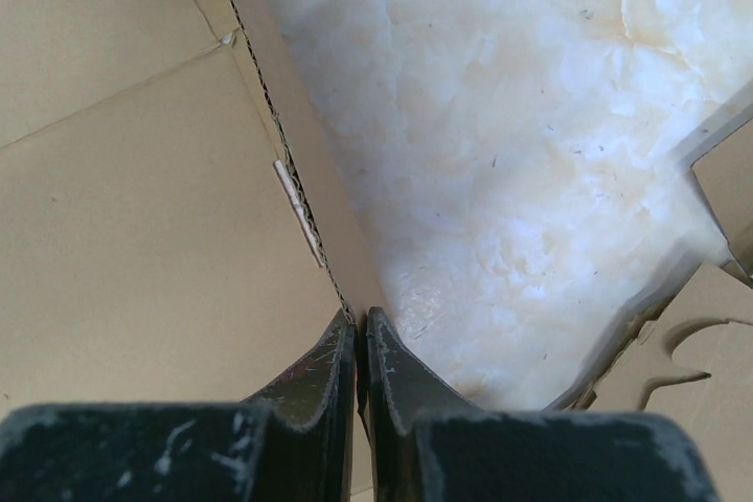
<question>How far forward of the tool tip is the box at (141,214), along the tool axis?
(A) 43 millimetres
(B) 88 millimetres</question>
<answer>(B) 88 millimetres</answer>
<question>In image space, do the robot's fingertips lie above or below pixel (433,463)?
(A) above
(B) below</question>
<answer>(A) above</answer>
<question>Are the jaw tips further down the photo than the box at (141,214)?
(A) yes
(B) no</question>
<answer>(A) yes</answer>
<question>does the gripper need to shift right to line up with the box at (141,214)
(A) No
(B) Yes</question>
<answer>(A) No</answer>
